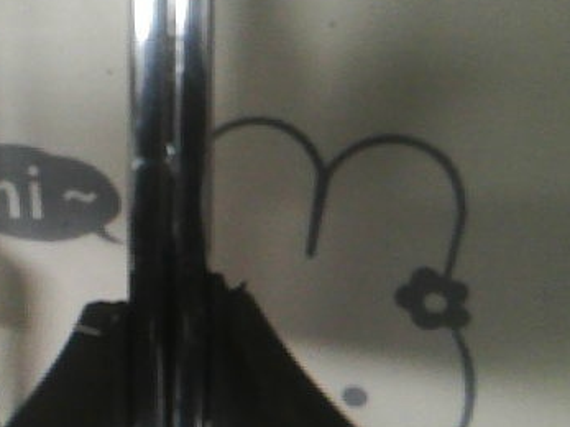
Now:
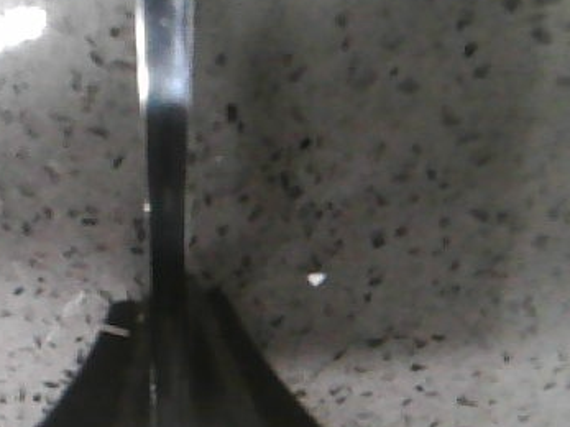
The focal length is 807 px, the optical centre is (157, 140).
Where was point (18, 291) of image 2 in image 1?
out of view
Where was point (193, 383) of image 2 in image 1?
on the gripper
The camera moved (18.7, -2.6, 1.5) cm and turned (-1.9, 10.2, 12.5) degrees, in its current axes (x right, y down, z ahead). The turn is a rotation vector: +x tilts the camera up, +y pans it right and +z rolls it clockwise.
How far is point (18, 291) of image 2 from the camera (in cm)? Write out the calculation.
Match in image 1: out of view, so can't triangulate
Depth by eye ≈ 12.9 cm
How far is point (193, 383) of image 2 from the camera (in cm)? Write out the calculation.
Match in image 1: it moves with the camera, so can't triangulate
Depth by eye ≈ 10.4 cm
